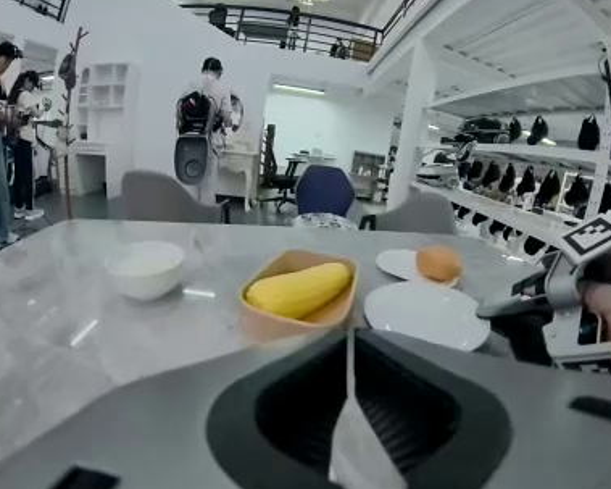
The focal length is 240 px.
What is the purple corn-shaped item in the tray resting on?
It's yellow, not purple, and it rests in the tray.
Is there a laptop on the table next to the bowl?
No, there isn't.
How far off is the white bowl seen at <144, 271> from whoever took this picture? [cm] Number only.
26.7
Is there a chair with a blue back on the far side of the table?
Yes, there is.
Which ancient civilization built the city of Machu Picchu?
The Inca civilization built Machu Picchu in the 15th century.
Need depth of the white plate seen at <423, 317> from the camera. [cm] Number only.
29.8
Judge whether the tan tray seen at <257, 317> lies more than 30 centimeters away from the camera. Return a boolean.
false
